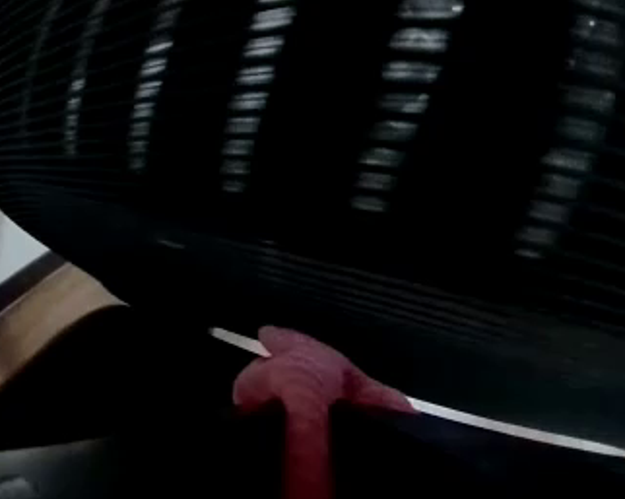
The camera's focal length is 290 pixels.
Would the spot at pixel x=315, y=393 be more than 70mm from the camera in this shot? yes
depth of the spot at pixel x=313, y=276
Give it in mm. About 92mm.
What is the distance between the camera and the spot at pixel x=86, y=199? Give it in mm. Close to 109mm.
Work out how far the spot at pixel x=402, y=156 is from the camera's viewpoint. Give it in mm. It's about 48mm away.
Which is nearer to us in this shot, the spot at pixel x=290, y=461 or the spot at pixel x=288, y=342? Looks like the spot at pixel x=290, y=461.
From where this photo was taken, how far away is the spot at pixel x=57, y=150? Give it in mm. Roughly 98mm.
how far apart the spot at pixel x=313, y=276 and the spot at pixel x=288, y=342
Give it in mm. Approximately 43mm.
